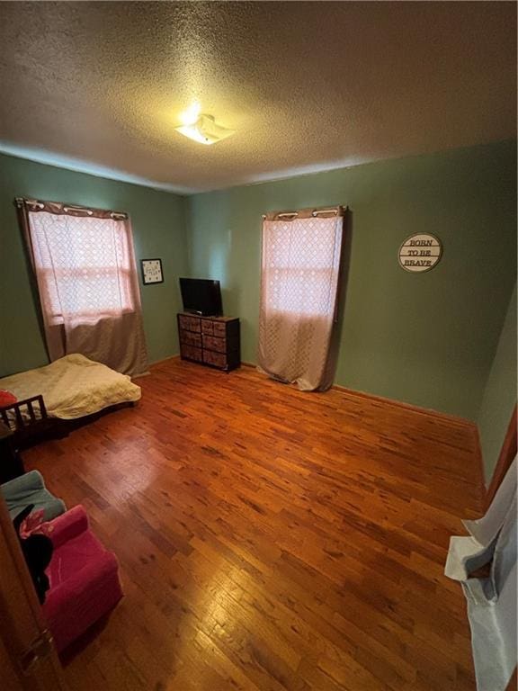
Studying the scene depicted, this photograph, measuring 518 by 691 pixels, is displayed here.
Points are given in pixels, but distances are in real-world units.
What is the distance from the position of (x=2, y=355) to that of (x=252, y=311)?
9.05 feet

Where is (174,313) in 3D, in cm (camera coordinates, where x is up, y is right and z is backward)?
(50, -134, -419)

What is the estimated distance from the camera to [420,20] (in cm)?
98

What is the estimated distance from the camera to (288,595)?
130 cm

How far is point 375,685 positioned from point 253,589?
57cm

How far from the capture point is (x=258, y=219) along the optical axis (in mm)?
3377

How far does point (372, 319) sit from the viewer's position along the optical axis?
2.89 metres

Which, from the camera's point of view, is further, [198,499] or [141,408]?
[141,408]

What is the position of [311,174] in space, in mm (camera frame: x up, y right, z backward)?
(1847, 570, -2883)

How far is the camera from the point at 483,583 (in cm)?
132

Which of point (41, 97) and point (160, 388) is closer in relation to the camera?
point (41, 97)

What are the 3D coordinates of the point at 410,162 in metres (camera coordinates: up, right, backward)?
(1.63, 1.35, -2.38)

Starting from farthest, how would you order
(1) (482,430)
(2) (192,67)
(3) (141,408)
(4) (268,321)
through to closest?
(4) (268,321) → (3) (141,408) → (1) (482,430) → (2) (192,67)

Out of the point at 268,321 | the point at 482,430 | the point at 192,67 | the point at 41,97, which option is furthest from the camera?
the point at 268,321

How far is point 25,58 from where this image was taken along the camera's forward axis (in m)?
1.18

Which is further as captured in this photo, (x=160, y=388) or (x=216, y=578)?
(x=160, y=388)

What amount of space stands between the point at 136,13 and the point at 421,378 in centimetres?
316

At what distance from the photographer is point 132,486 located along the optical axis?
75.1 inches

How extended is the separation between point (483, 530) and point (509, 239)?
213 centimetres

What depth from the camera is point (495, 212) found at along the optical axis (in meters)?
2.15

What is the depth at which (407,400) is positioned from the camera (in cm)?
287

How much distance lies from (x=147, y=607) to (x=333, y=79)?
2697 mm

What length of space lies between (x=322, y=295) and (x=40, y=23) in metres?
2.62
